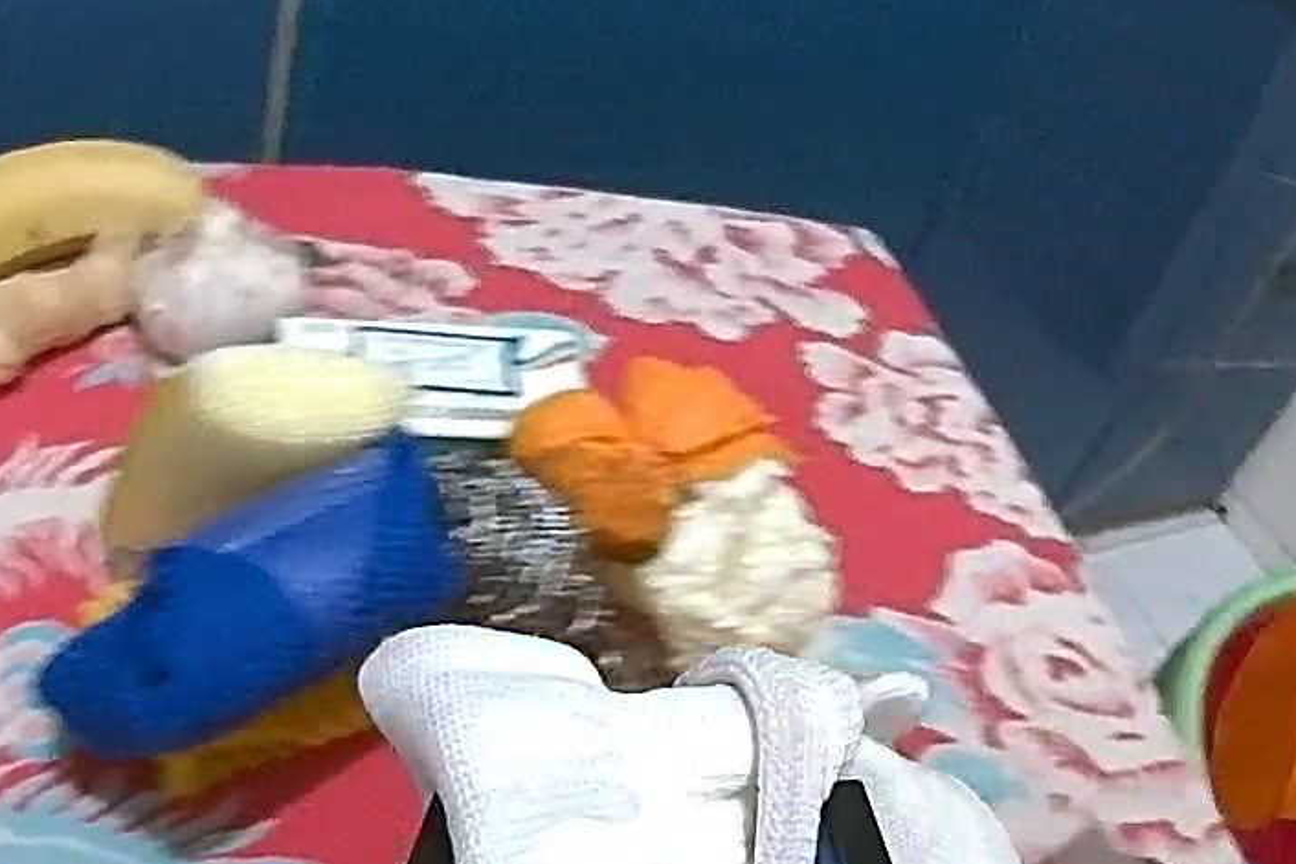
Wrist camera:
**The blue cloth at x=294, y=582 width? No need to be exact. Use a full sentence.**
Edge to edge, the blue cloth at x=294, y=582 spans 3 cm.

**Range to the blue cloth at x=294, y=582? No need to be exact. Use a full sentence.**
The camera sees the blue cloth at x=294, y=582 at a depth of 19 cm.

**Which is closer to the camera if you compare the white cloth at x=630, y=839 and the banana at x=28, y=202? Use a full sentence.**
Measured from the camera, the closer of the white cloth at x=630, y=839 and the banana at x=28, y=202 is the white cloth.

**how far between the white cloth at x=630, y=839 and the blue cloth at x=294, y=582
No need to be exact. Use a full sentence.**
The segment joining the white cloth at x=630, y=839 and the blue cloth at x=294, y=582 has a length of 11 cm.

